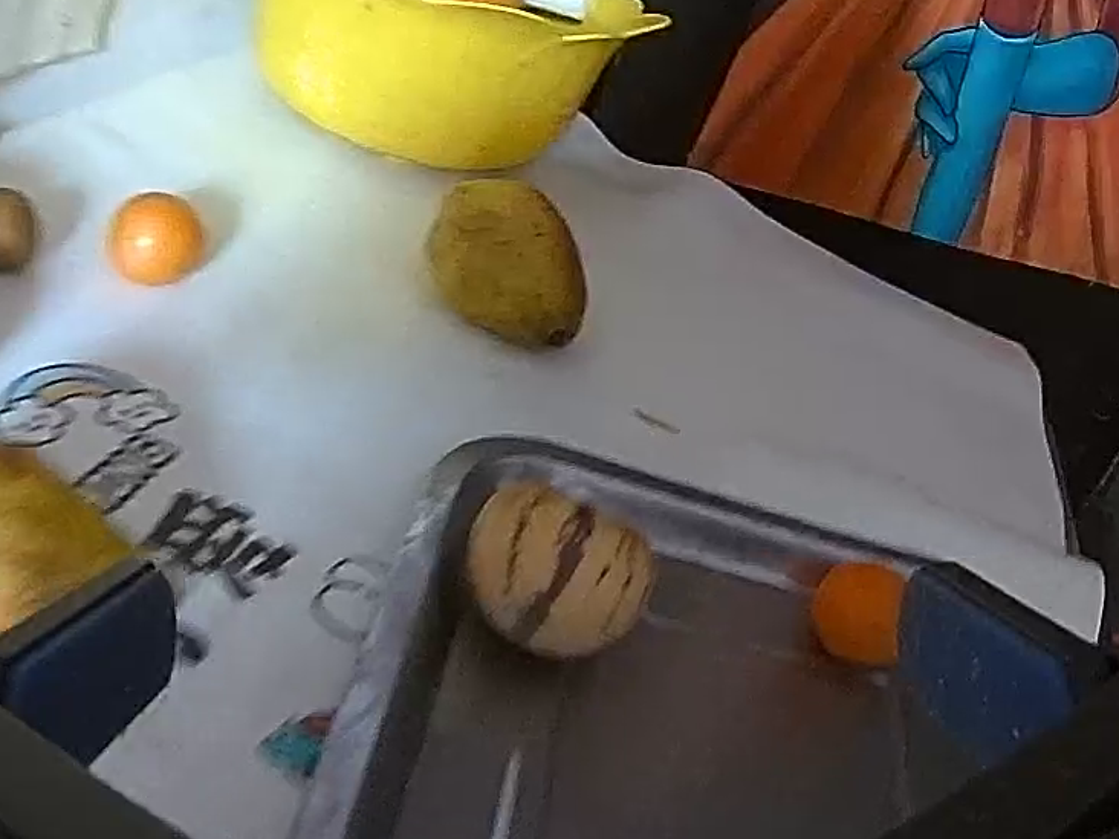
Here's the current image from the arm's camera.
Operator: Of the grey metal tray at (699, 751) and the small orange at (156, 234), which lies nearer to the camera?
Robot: The grey metal tray
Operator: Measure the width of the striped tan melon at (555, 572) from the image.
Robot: 48 millimetres
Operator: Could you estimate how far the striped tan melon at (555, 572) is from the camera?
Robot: 270 millimetres
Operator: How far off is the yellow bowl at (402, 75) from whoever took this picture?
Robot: 485 millimetres
